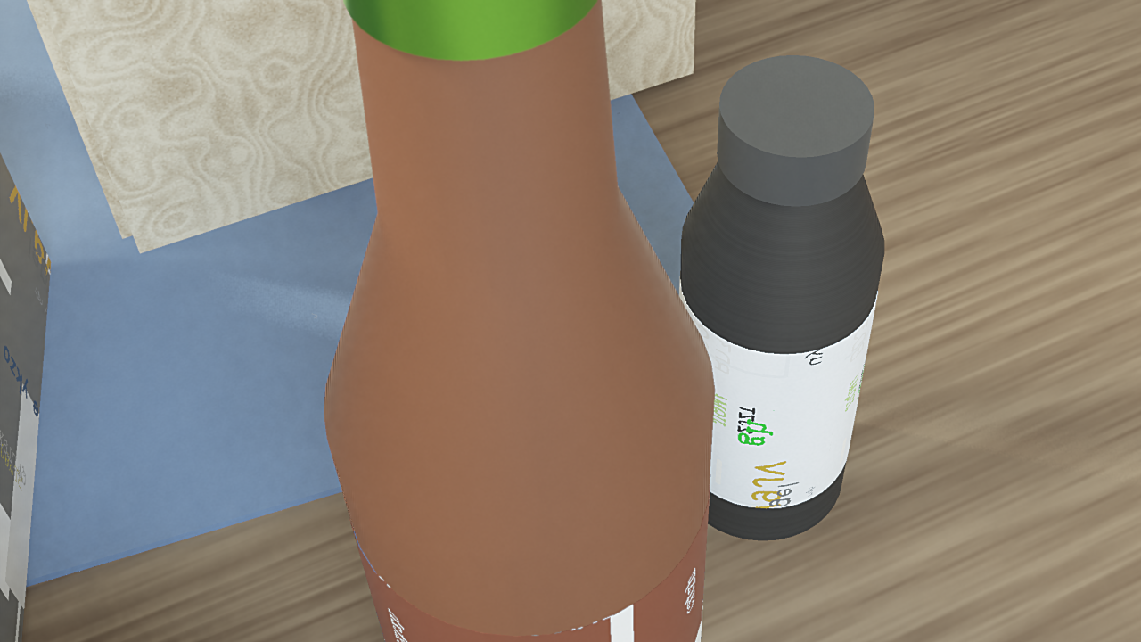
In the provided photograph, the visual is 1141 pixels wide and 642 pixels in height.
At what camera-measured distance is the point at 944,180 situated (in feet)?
1.45

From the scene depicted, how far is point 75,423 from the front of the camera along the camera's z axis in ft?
1.28

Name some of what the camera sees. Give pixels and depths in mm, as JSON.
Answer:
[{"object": "bottle", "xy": [783, 290], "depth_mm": 291}]

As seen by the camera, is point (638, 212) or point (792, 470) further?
point (638, 212)

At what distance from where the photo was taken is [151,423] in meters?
0.39

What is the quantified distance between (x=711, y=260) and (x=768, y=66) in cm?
4.1

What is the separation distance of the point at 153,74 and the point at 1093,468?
0.27 m

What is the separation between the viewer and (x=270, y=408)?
390 millimetres

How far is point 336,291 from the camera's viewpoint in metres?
0.42

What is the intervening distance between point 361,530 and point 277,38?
0.705 ft

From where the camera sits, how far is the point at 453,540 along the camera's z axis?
0.659 feet

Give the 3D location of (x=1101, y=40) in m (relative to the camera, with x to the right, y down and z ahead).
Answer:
(0.178, -0.094, 0.481)

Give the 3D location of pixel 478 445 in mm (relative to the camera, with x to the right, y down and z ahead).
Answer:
(-12, 17, 192)

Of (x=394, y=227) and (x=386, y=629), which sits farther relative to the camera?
(x=386, y=629)

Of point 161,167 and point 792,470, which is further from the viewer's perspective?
point 161,167

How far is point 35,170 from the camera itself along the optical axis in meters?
0.46

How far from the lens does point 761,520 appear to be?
1.158 ft

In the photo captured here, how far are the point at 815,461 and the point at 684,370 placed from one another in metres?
0.14
